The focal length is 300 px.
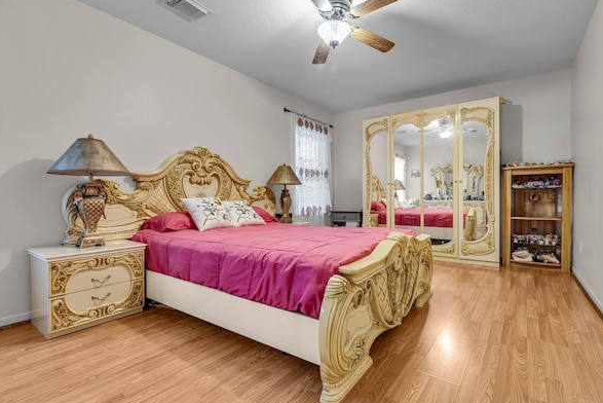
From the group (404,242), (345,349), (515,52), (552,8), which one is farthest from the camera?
(515,52)

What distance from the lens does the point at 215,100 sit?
361cm

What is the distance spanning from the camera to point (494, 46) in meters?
3.18

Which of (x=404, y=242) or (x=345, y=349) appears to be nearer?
(x=345, y=349)

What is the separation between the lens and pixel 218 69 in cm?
363

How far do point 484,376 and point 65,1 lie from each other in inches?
152

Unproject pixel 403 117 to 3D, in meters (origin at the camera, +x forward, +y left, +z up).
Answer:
(4.49, -1.51, 1.24)

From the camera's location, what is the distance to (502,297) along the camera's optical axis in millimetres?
2698

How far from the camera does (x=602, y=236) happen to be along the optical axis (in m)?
2.37

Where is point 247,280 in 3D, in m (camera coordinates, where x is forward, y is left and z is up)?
(1.78, 0.32, -0.46)

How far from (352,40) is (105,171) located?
2.54 metres

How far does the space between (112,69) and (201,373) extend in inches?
104

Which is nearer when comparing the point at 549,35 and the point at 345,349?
the point at 345,349

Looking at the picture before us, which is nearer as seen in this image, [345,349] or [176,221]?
[345,349]

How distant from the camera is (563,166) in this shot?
350cm

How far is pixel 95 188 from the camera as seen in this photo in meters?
2.34

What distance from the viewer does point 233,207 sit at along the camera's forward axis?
3.29m

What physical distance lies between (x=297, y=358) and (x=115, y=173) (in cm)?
191

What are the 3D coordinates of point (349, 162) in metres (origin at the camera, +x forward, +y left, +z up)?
(5.58, -0.89, 0.71)

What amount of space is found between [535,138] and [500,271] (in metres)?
1.82

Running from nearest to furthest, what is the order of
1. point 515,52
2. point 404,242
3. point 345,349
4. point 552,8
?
point 345,349 → point 404,242 → point 552,8 → point 515,52

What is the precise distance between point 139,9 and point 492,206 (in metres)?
4.42

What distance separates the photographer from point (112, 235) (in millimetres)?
2640
